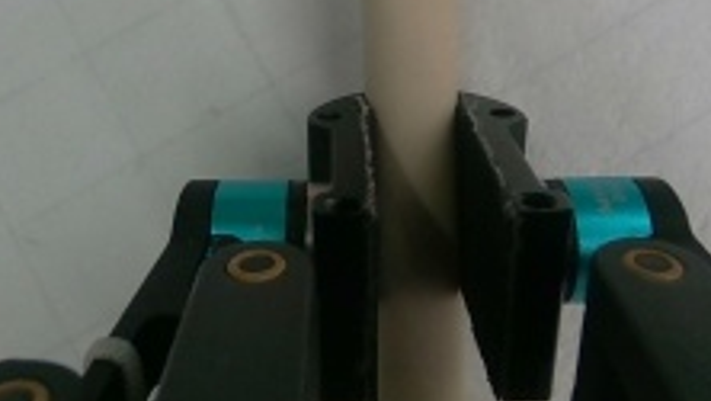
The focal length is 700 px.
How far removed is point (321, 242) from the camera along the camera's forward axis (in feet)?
0.250

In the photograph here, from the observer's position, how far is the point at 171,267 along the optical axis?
79 mm

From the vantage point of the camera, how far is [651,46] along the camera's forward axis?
0.373ft

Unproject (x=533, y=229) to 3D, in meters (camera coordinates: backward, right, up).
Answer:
(-0.074, 0.019, -0.003)

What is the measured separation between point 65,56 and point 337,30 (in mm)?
44

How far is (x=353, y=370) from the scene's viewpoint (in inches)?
3.18

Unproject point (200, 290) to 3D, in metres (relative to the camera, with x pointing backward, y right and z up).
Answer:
(-0.067, -0.015, -0.008)

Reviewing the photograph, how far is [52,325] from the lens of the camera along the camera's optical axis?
112 mm

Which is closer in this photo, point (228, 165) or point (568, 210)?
point (568, 210)

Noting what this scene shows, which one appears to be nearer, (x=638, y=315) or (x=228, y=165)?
(x=638, y=315)

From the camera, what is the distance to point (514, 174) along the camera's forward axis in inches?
3.10

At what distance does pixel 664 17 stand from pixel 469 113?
0.157 feet

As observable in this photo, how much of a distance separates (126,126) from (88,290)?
0.027 m

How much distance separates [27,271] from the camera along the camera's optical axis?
11.1 cm

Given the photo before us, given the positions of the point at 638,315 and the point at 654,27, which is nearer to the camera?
the point at 638,315

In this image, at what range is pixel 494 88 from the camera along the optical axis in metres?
0.115

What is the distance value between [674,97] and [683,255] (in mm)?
52

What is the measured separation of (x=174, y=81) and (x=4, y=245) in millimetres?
38

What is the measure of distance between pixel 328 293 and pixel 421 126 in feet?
0.089

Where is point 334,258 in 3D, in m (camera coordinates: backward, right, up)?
(-0.077, -0.002, -0.006)

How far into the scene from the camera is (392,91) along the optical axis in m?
0.092
